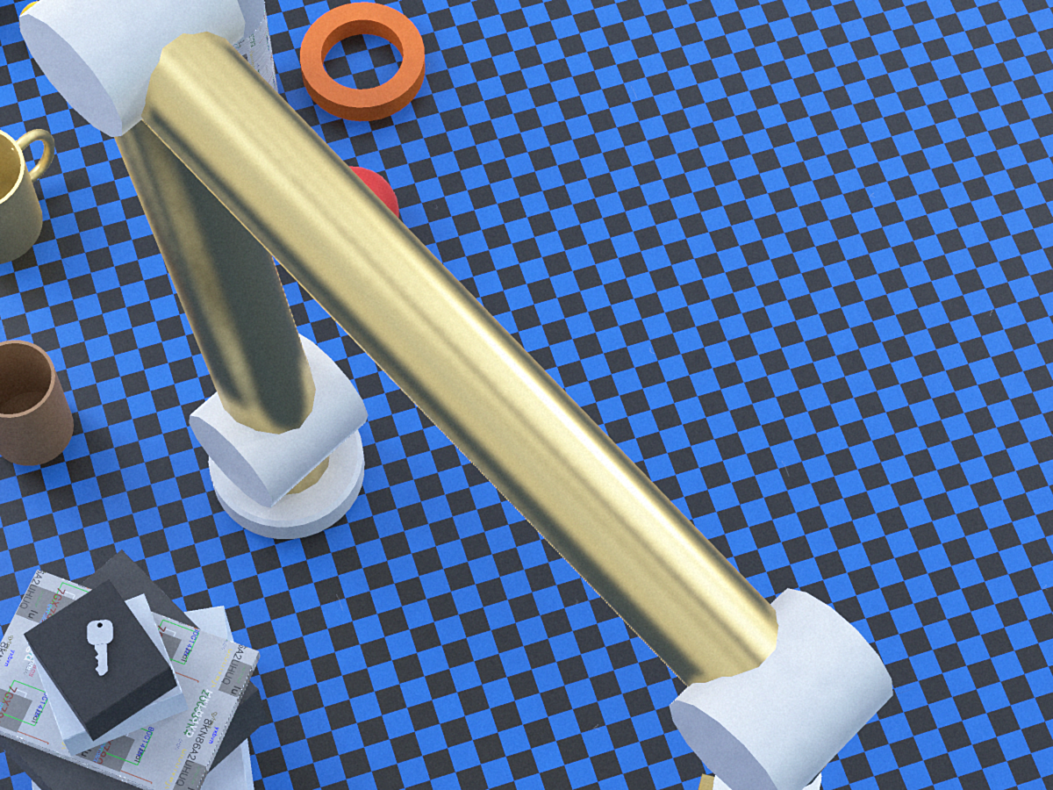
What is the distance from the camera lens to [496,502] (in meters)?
2.143

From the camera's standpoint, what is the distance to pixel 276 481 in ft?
6.619

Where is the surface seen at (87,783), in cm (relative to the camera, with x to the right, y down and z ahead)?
(-32.5, 28.8, 185.8)

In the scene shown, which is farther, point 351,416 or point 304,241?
point 351,416

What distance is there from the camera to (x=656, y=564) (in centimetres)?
160.4

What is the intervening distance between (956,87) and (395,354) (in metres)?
0.899

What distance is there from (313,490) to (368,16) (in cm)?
48.4

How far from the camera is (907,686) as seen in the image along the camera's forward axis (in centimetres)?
207.5

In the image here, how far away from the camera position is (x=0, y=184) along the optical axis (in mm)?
2269

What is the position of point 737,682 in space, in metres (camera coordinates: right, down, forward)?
(0.135, 0.183, 1.601)

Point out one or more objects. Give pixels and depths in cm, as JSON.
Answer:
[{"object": "mug", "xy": [20, 193], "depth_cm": 217.5}]

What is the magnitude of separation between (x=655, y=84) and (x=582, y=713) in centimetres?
61.3

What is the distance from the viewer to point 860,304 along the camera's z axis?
2228 millimetres

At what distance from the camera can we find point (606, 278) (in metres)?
2.237

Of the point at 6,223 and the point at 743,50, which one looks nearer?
the point at 6,223

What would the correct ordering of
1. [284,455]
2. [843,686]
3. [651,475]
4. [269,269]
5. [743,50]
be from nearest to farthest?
[843,686] → [269,269] → [284,455] → [651,475] → [743,50]

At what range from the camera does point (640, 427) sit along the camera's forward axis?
217.5 cm

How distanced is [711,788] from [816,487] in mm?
424
